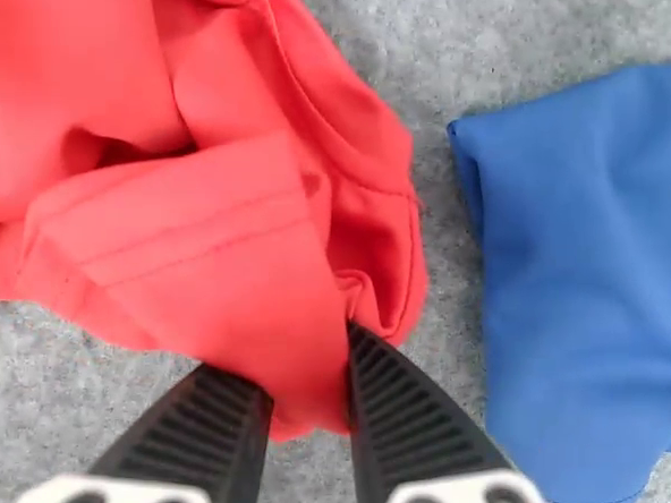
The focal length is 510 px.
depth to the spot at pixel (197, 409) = 96mm
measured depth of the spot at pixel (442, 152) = 191mm
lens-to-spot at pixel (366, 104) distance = 159mm
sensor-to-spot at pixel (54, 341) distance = 191mm
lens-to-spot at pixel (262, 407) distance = 108mm
